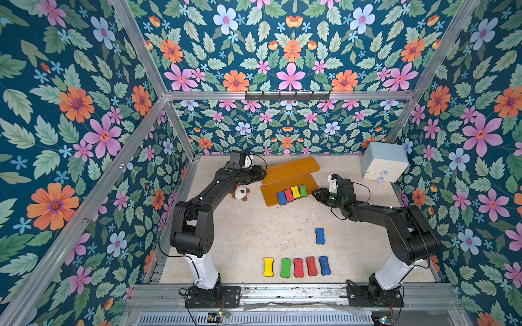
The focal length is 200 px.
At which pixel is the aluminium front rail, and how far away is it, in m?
(255, 302), 0.744 m
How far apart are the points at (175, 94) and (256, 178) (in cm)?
57.4
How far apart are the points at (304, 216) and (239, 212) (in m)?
0.323
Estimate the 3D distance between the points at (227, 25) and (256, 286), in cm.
100.9
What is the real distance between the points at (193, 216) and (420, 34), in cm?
105.1
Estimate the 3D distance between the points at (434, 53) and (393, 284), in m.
0.907
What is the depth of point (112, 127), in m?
0.689
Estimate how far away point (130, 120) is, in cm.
77.1
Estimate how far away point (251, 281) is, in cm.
80.1
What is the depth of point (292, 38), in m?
0.778
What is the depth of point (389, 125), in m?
1.107
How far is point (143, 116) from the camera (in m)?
0.837
